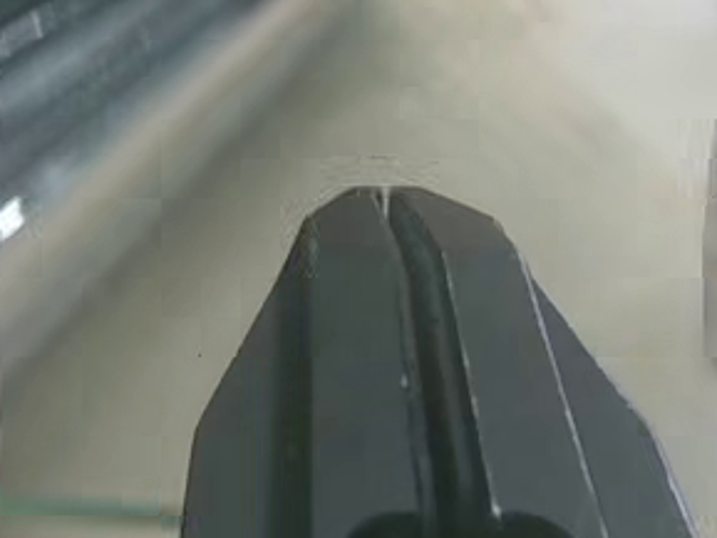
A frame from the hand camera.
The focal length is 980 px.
the depth at pixel (90, 3) in inches? Digits only.

10.9

how far away is pixel (494, 440) from the camera in this shot
(in inches) Digits only.

2.6

From the camera's point of view, how much farther is pixel (45, 137) than pixel (522, 380) in inches? Digits only.

6.0

the depth at pixel (465, 278) in inches? Digits only.

3.0

